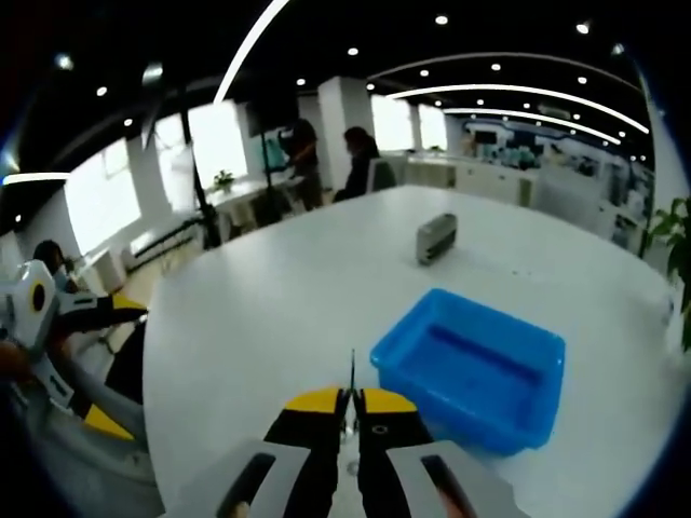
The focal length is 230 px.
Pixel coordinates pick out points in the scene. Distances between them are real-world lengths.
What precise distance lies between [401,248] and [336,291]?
7.14 inches

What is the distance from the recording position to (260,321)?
0.314m

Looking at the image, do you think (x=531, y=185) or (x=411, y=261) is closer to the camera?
(x=411, y=261)

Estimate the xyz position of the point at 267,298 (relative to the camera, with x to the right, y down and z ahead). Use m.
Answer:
(-0.134, 0.037, 0.361)

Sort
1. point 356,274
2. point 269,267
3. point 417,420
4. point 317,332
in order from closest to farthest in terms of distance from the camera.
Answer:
point 417,420 → point 317,332 → point 356,274 → point 269,267

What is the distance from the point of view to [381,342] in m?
0.193

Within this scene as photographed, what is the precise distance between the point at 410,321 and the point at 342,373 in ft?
0.296

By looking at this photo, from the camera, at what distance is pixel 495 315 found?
19.8 centimetres

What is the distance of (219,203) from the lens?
5.813 feet

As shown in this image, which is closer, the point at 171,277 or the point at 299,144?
the point at 171,277

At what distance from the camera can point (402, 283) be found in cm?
35.5

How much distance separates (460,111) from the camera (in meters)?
4.415

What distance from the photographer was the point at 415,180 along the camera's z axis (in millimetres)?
3377

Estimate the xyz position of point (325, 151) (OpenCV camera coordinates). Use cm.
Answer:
(-45.5, -247.7, 407.0)

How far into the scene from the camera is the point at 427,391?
5.86 inches

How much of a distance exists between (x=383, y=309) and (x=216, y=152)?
14.290 feet

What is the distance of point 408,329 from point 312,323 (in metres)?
0.137
